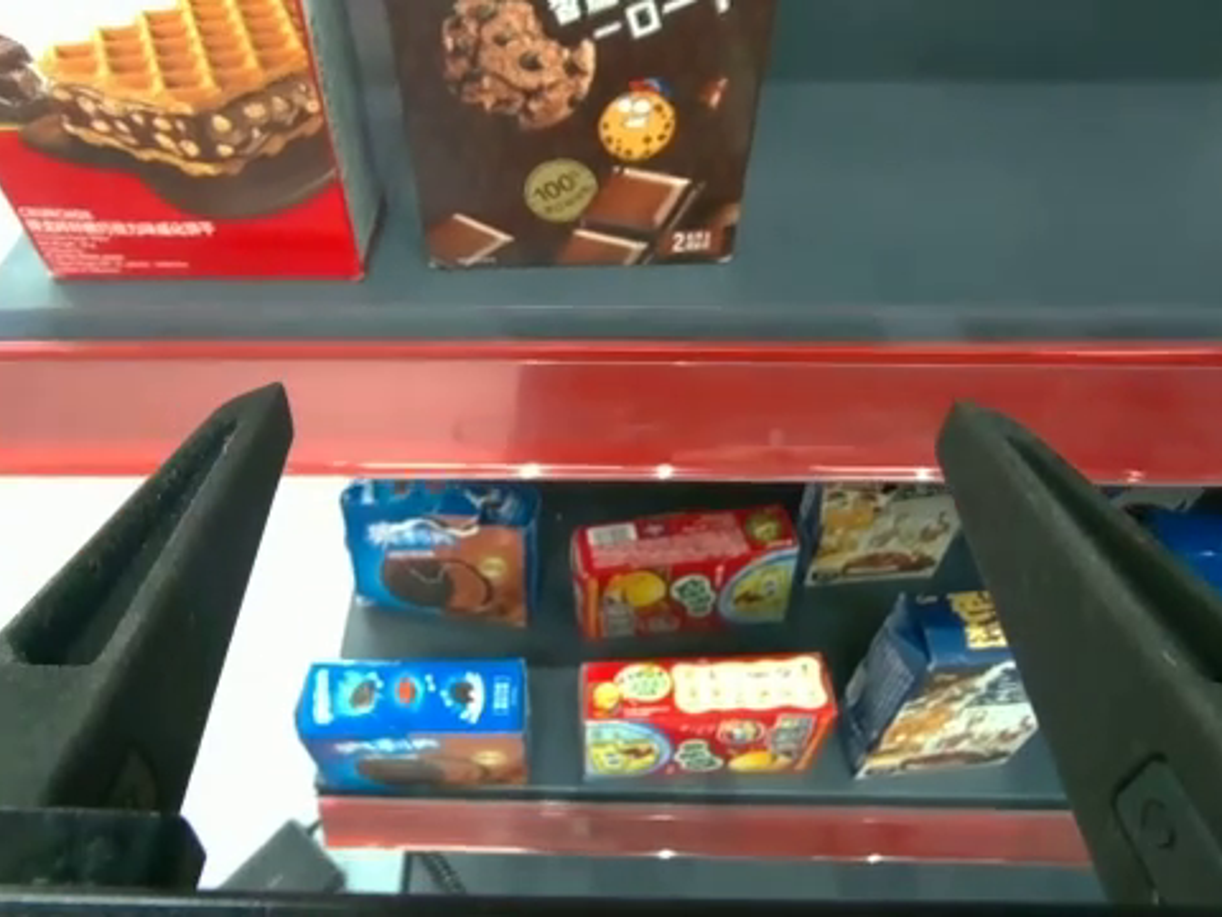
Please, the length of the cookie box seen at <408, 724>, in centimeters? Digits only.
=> 12.5
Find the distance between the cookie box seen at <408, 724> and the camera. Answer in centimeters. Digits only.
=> 46.0
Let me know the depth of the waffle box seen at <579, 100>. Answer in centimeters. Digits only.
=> 20.2
